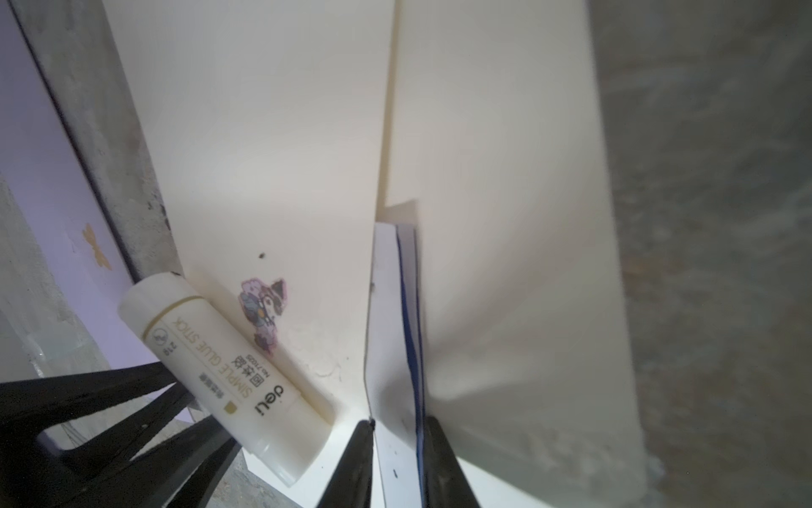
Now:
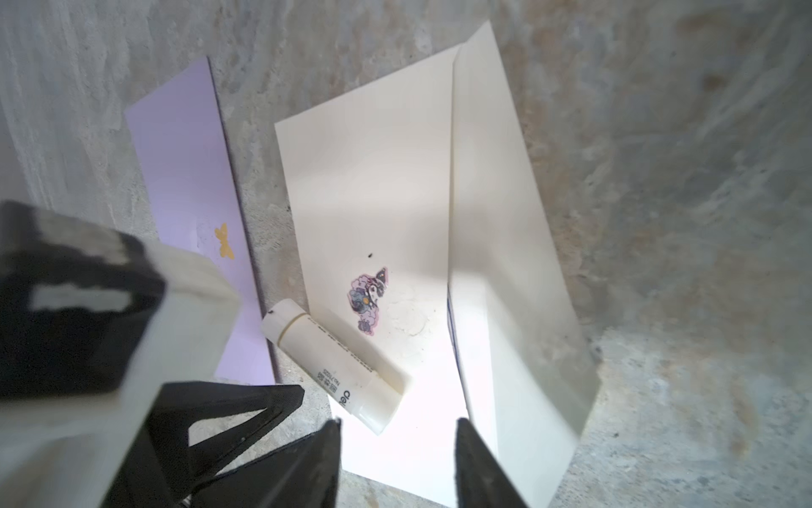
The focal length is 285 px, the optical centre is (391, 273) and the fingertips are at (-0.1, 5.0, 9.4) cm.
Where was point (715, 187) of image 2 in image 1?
[796, 184]
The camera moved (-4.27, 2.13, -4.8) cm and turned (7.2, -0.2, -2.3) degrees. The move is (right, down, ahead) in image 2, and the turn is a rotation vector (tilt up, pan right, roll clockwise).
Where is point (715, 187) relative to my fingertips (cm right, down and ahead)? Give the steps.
In image 1: (796, 184)
Lens distortion: small
Corrected for the turn = (796, 184) rotated by (-7.2, 0.2, 2.3) degrees = (790, 237)
Disparity in x = 790 - 715 = 75 px
Pixels from centre = 790 - 391 = 399 px
Depth = (focal length * move right - pixels from centre * move ahead) / disparity = (285 * (-4.27) - 399 * (-4.8)) / 75 = (-1216.95 - (-1915.2)) / 75 = 698.25 / 75 = 9.3 cm
Right of the camera ≈ 10.6 cm
Down from the camera ≈ -2.6 cm
Offset = (right, down, depth) - fingertips = (10.6, -2.6, 9.3) - (-0.1, 5.0, 9.4) = (10.7, -7.6, -0.1) cm
If I closed now, would that point be between the fingertips? no
